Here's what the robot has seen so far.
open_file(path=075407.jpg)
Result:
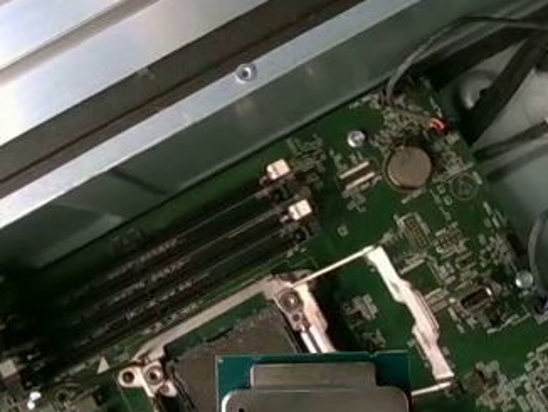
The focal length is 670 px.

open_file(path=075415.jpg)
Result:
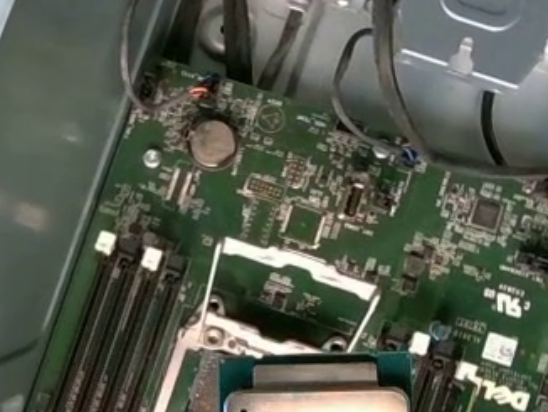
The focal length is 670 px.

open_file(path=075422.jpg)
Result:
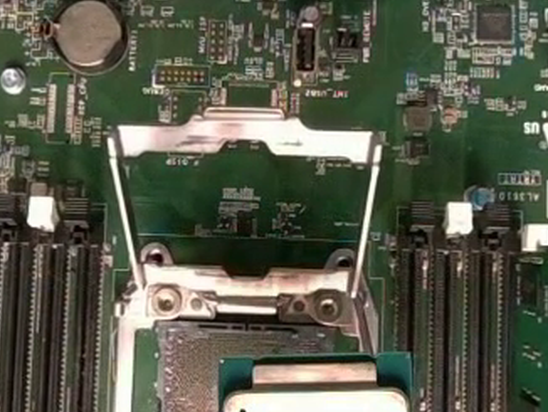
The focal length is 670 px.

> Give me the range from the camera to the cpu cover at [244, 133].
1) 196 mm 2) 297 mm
1
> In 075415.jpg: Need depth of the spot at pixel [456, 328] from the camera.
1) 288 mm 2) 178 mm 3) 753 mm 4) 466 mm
1
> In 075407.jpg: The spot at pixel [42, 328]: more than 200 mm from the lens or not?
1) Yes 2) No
1
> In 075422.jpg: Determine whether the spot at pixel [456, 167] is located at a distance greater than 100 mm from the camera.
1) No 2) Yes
2
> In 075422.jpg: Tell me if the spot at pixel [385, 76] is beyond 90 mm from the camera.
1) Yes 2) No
1
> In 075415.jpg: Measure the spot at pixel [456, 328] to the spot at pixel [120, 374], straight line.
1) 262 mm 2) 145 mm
2
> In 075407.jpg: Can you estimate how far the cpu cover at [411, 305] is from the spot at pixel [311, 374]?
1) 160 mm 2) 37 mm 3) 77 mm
1
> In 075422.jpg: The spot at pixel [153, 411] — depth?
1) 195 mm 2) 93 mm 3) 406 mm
1
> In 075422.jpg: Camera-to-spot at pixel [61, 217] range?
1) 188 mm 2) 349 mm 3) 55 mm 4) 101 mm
1
